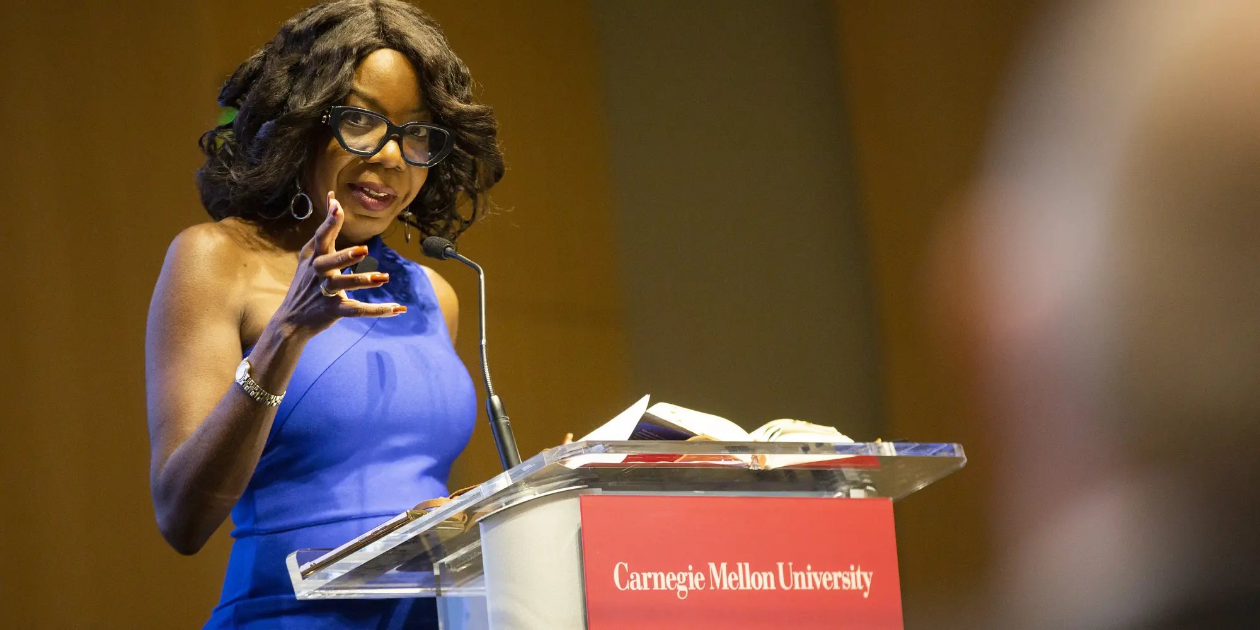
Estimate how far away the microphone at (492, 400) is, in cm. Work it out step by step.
Edge pixels: (435, 236), (520, 462)
Physical size across the view ≈ 24.8 cm
Size in pixels = √((520 - 435)² + (462 - 236)²) = 241 px
Focal length ≈ 5020 px
Distance from the camera = focal length × physical size / size in pixels = 5020 × 24.8 / 241 = 516.6 cm
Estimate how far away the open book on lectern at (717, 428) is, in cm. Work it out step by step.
Edge pixels: (611, 419), (852, 456)
Physical size across the view ≈ 24.1 cm
Size in pixels = √((852 - 611)² + (456 - 419)²) = 244 px
Distance from the camera = focal length × physical size / size in pixels = 5020 × 24.1 / 244 = 495.8 cm
